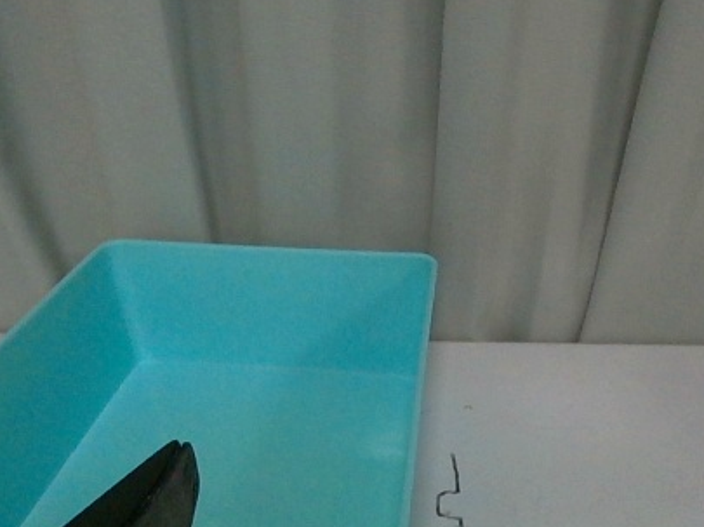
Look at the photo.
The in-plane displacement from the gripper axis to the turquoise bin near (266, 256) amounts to 11 centimeters to the left and 15 centimeters down.
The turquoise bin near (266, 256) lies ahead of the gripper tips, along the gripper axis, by 37 centimeters.
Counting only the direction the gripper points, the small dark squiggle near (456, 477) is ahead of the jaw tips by 26 centimeters.
